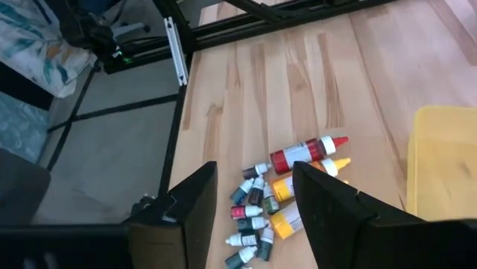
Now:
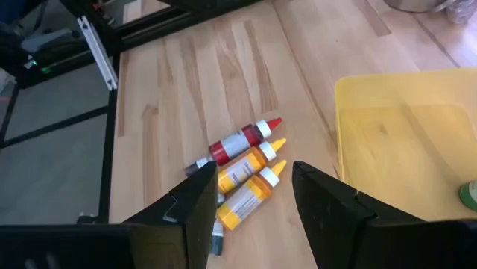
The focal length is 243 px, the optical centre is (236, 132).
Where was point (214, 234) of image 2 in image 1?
[264, 240]
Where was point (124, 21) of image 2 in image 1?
[200, 23]
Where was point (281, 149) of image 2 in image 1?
[344, 168]
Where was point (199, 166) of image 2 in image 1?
[257, 170]
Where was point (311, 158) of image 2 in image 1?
[375, 184]
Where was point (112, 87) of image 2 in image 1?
[182, 83]
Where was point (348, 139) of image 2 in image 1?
[420, 171]
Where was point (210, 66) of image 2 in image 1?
[278, 75]
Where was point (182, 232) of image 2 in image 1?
on the gripper
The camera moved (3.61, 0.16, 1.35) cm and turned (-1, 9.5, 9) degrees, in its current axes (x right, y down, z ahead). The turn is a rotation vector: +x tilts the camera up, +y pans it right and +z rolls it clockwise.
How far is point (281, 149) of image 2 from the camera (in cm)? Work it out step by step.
Same point in image 1: (344, 168)
Lens distortion: small
Without the rotation = (344, 168) rotated by (1, -9.5, -9) degrees = (302, 148)
Parallax in x = 302 − 281 = 21 px
Pixels from centre = 302 − 236 = 66 px
Depth = (focal length × move right − pixels from centre × move ahead) ÷ parallax = (243 × 3.61 − 66 × 1.35) ÷ 21 = (877.23 − 89.1) ÷ 21 = 788.13 ÷ 21 = 37.5 cm
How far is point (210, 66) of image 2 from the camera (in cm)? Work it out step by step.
Same point in image 1: (278, 75)
Lens distortion: small
Without the rotation = (278, 75) rotated by (1, -9.5, -9) degrees = (228, 69)
Parallax in x = 228 − 210 = 18 px
Pixels from centre = 228 − 236 = -8 px
Depth = (focal length × move right − pixels from centre × move ahead) ÷ parallax = (243 × 3.61 − (-8) × 1.35) ÷ 18 = (877.23 − (-10.8)) ÷ 18 = 888.03 ÷ 18 = 49.3 cm
